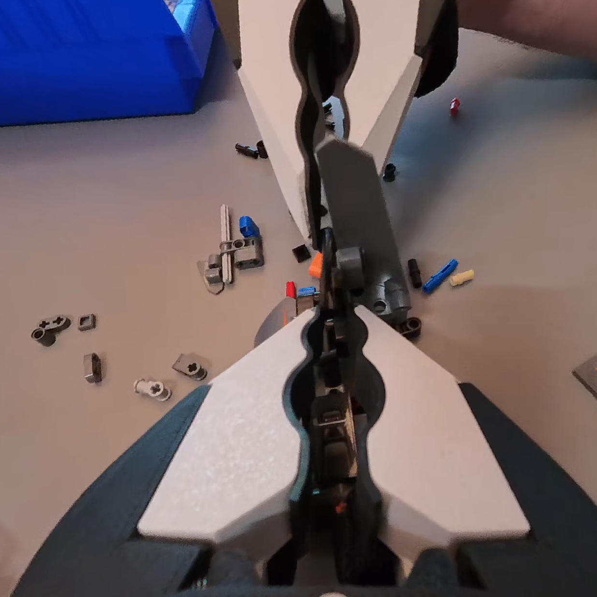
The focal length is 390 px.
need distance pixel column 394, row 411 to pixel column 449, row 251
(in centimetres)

about 15.3 centimetres

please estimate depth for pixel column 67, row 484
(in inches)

about 6.8 inches

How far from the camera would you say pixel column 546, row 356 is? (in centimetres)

about 17.0 centimetres

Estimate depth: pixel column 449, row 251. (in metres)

about 0.212 metres

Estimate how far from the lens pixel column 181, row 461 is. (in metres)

about 0.074 metres

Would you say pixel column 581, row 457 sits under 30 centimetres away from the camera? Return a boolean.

true

